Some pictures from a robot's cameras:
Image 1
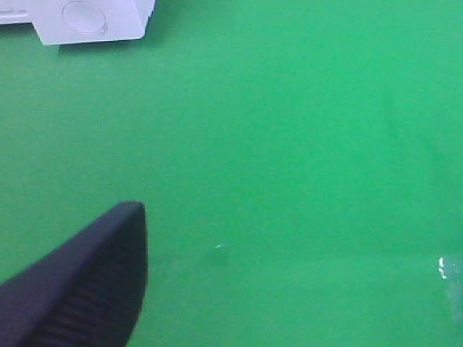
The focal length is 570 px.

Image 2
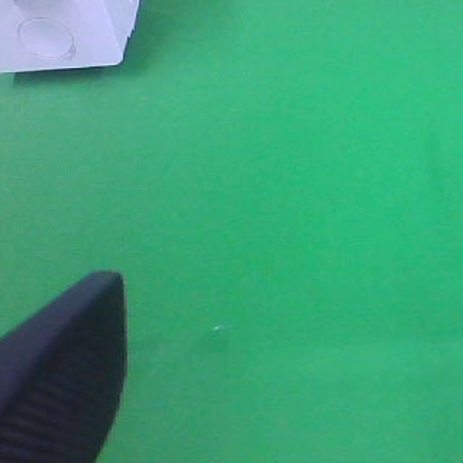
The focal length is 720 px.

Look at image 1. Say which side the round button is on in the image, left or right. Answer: left
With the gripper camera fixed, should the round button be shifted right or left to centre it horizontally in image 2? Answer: right
